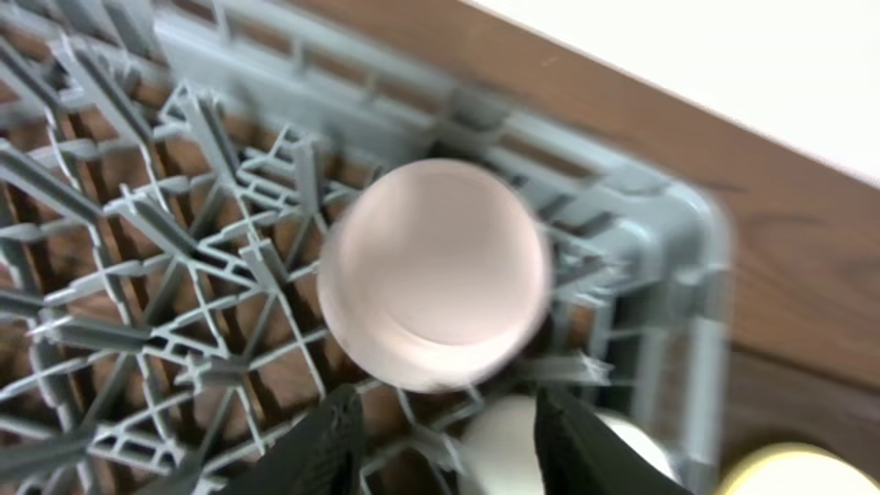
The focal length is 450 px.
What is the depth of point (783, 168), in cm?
40.9
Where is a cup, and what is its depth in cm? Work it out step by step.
Position in the image: (435, 272)
Edge pixels: (353, 359), (516, 196)
Apparent span = √((516 - 353)² + (359 - 196)²) = 231 px
Real span ≈ 10.9 cm
Distance from the camera = focal length · real span / apparent span = 450 · 10.9 / 231 = 21.2 cm
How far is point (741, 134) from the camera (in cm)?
40.8
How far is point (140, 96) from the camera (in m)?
0.275
